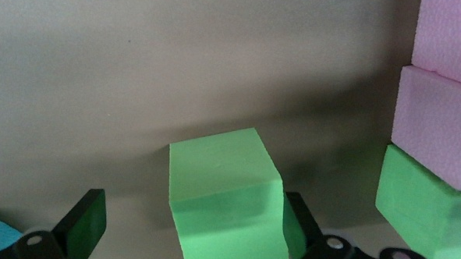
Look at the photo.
Turn the photo upside down with a half-turn. Is the purple block at pixel x=427, y=122 then to the left or right of the green block at pixel x=225, y=182? left
To put a marker next to the purple block at pixel x=427, y=122 on the side nearest the green block at pixel x=225, y=182, should it go on the right or left of the purple block at pixel x=427, y=122 in the photo? left
